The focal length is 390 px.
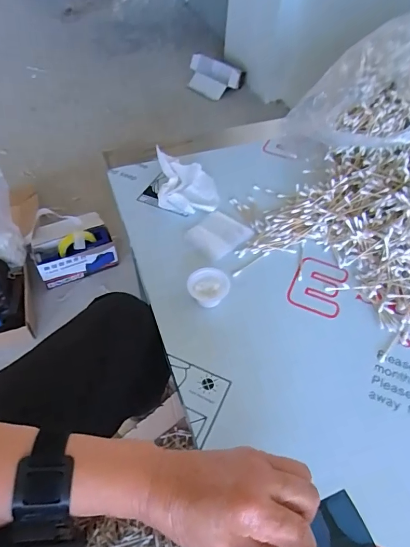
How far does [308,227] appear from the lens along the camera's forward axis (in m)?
0.602

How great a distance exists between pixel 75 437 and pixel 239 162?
58.4 cm

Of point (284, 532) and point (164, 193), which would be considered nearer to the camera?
point (284, 532)

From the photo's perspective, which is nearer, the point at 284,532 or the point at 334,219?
the point at 284,532

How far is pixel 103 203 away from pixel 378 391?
1.088 metres

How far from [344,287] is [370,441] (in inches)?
7.92

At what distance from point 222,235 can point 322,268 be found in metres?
0.153

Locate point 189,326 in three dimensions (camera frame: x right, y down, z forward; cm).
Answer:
(-2.1, 7.3, 54.3)

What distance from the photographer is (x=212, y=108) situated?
1.774m

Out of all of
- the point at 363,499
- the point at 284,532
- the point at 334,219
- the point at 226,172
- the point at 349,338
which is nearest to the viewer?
the point at 284,532

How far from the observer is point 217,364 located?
1.698 ft

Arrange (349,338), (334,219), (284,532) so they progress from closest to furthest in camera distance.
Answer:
(284,532), (349,338), (334,219)

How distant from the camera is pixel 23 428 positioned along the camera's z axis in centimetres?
28.9

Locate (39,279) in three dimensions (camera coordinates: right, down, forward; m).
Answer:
(-0.457, 0.018, 1.086)

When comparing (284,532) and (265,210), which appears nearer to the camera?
(284,532)

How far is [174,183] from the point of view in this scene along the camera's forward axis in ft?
2.090

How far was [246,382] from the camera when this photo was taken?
50.0 centimetres

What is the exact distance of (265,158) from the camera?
0.745 metres

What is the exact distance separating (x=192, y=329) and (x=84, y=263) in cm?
63.8

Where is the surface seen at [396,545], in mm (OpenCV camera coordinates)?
(175, 249, 361)

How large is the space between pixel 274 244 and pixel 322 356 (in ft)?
0.589

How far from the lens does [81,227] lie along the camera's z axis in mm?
1080

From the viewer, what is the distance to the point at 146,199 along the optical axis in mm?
648
